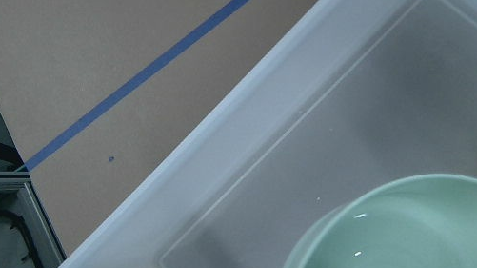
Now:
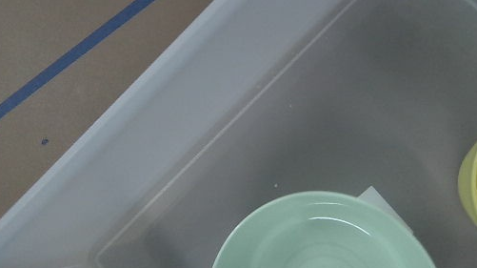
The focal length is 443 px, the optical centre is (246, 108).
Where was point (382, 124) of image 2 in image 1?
[412, 145]
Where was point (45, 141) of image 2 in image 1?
[111, 158]
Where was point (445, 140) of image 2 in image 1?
[469, 159]
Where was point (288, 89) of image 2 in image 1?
[327, 113]
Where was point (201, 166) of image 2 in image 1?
[250, 181]
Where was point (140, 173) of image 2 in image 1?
[199, 188]
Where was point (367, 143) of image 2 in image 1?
[399, 162]
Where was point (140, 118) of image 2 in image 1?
[205, 145]
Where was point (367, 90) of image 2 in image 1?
[399, 114]
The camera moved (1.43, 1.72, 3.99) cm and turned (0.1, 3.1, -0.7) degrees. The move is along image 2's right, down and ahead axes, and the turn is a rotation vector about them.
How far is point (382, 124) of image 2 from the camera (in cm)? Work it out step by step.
Match in image 1: (412, 145)
Lens distortion: small
Without the rotation = (412, 145) rotated by (-0.1, -3.1, 0.7) degrees = (385, 147)
Shift in y = 147 - 124 = 23 px
Pixels from centre = 147 - 108 = 39 px
Depth = (focal length × move down - pixels from centre × move ahead) / shift = (443 × 1.72 - 39 × 3.99) / 23 = (761.96 - 155.61) / 23 = 606.35 / 23 = 26.4 cm
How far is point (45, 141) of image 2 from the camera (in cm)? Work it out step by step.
Match in image 1: (111, 158)
Lens distortion: small
Without the rotation = (111, 158) rotated by (-0.1, -3.1, 0.7) degrees = (84, 158)
Shift in x = 84 - 45 = 39 px
Pixels from centre = 84 - 246 = -162 px
Depth = (focal length × move right - pixels from centre × move ahead) / shift = (443 × 1.43 - (-162) × 3.99) / 39 = (633.49 - (-646.38)) / 39 = 1279.87 / 39 = 32.8 cm
